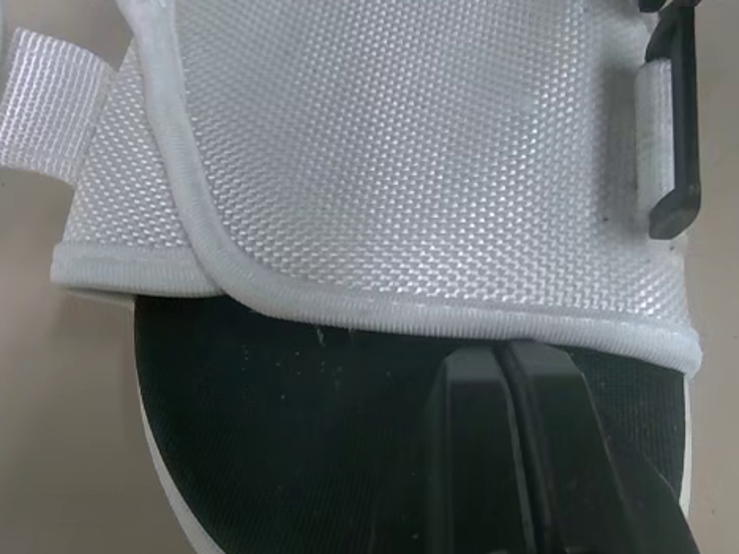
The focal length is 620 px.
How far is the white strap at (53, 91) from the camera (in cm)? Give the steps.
True size ~ 2.7 cm
Edges: (30, 169), (68, 42)
Size in the image = sqrt((68 - 30)**2 + (169 - 42)**2) = 133 px
Distance = focal length * true size / size in the image = 620 * 2.7 / 133 = 12.6 cm
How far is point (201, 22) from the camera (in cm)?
12.5
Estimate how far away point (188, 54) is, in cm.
12.2
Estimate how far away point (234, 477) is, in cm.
10.0
